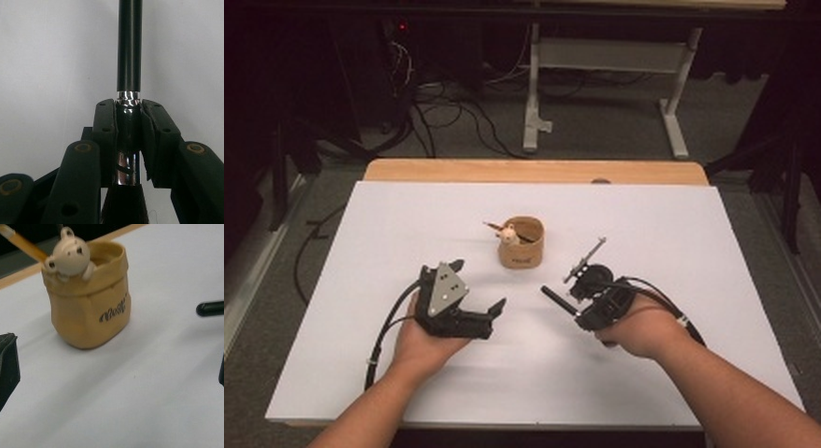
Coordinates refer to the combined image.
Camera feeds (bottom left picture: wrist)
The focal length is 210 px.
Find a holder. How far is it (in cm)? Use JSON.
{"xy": [91, 305], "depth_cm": 17.7}
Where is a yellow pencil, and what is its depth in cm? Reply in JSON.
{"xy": [22, 242], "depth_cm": 13.4}
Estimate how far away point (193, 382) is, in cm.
16.4
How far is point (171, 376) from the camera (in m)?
0.171
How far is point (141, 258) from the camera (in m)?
0.355
